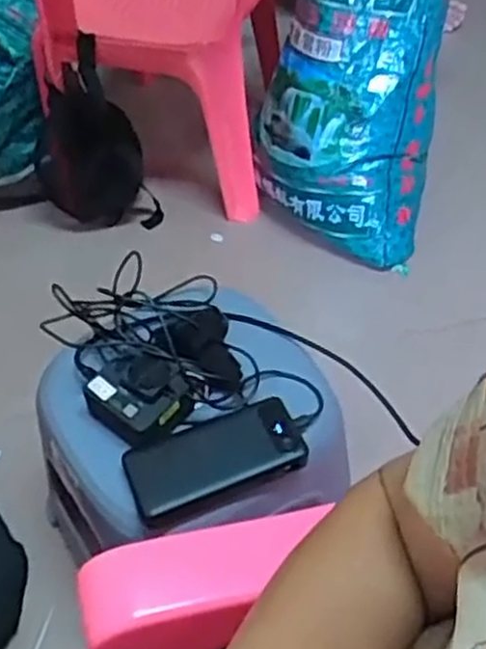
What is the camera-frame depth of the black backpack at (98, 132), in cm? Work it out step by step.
Opposite edges: (80, 34), (144, 228)
Real size parallel to the image plane ≈ 33.8 cm
Size in pixels = sqrt((144 - 80)^2 + (228 - 34)^2) = 204 px
Focal length ≈ 770 px
Depth = focal length * real size / size in pixels = 770 * 33.8 / 204 = 127.6 cm
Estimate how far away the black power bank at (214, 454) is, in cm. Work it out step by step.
Opposite edges: (131, 492), (300, 429)
Real size parallel to the image plane ≈ 16.4 cm
Size in pixels = sqrt((300 - 131)^2 + (492 - 429)^2) = 180 px
Depth = focal length * real size / size in pixels = 770 * 16.4 / 180 = 70.2 cm
